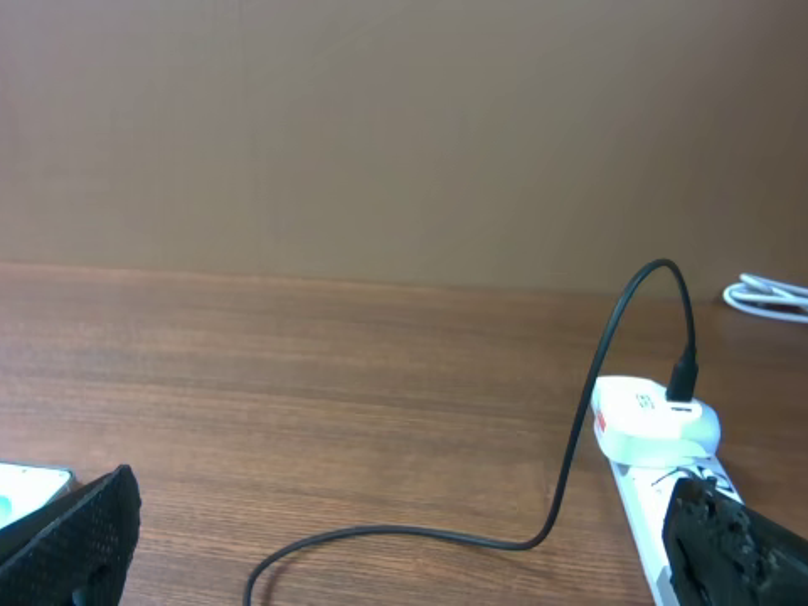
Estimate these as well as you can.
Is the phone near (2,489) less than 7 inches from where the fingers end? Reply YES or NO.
NO.

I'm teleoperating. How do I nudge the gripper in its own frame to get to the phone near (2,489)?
9.7 inches left / 6.7 inches down / 7.0 inches forward.

